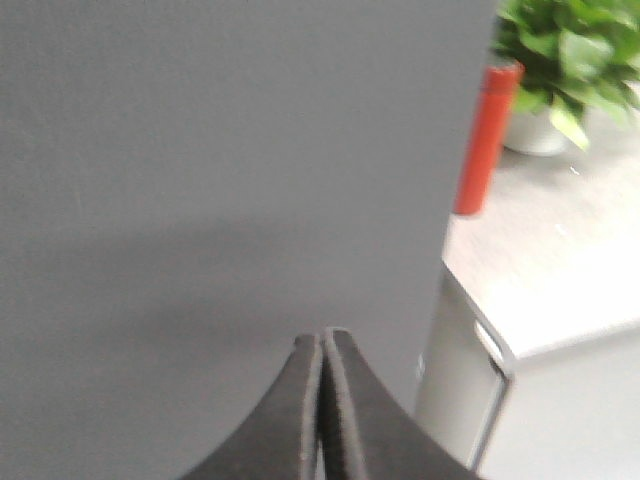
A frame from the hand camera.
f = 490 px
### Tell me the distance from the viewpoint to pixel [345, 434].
around 7.5 centimeters

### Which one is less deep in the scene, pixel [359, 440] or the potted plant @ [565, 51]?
pixel [359, 440]

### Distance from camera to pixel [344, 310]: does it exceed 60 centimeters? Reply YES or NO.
NO

